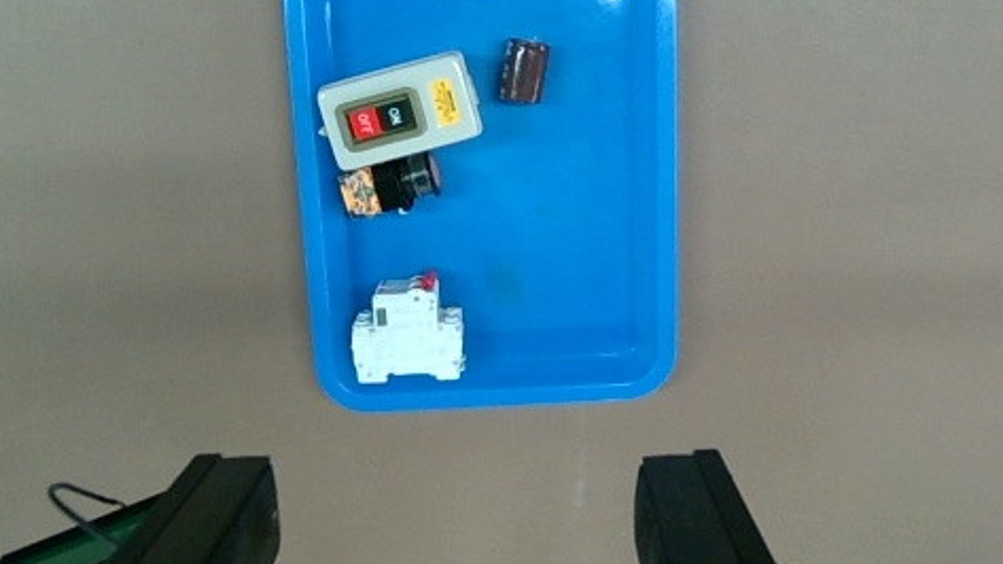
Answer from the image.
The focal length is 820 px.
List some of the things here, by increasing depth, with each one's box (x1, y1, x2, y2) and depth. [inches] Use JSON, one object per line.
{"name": "dark brown capacitor", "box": [498, 38, 549, 104], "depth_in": 22.3}
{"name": "white circuit breaker", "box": [352, 271, 464, 384], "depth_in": 23.0}

